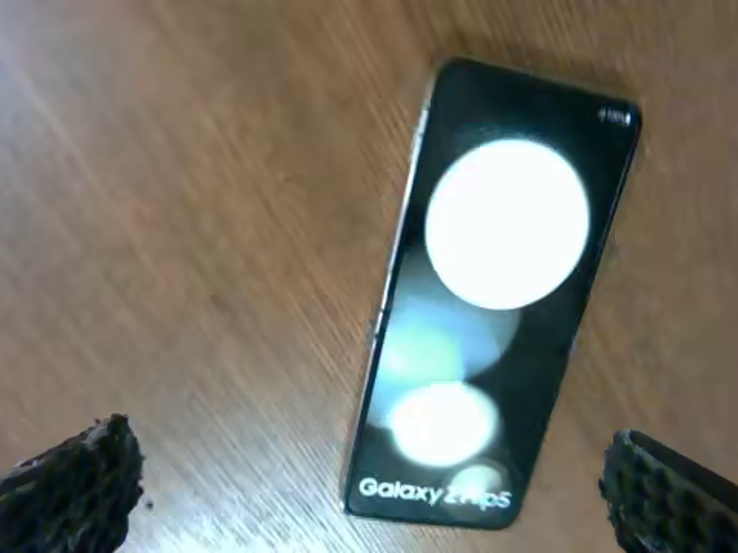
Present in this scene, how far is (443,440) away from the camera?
197mm

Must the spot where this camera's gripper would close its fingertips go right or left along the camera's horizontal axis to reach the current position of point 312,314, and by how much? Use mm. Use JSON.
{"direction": "left", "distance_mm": 22}

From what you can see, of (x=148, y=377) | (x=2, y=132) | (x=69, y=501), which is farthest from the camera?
(x=148, y=377)

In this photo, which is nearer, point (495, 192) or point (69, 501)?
point (69, 501)

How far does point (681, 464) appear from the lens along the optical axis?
77 mm

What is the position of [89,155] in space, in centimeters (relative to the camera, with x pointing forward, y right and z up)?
(16.0, -8.9, 3.8)

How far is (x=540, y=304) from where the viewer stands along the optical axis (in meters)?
0.187

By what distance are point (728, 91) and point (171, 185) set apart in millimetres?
202

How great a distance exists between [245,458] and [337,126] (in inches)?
4.99

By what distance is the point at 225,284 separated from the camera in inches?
6.87

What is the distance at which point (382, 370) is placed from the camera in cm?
18.7

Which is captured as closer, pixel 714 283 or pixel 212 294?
pixel 212 294

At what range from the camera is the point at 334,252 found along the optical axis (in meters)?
0.176

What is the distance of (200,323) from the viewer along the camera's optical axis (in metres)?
0.177

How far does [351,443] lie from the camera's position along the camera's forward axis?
19.4 centimetres

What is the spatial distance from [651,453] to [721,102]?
0.160 meters

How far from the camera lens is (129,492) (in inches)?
3.68

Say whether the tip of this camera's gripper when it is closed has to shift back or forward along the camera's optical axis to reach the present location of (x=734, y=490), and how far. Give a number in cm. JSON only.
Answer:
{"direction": "back", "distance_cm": 2.7}

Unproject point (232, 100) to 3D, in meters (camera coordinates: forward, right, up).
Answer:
(0.162, -0.044, 0.057)

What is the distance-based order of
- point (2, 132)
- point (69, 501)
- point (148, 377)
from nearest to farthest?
point (69, 501) → point (2, 132) → point (148, 377)

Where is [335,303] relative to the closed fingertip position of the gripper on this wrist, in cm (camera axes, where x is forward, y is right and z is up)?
(8.6, -1.3, 2.4)

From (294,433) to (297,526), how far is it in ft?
0.135

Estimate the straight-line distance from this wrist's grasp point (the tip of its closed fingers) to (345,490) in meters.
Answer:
0.115

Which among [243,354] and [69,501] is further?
[243,354]

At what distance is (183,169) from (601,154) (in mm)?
145

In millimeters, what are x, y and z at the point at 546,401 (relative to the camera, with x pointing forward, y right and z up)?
(197, 71, -50)

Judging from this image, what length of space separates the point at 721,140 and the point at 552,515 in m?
0.168
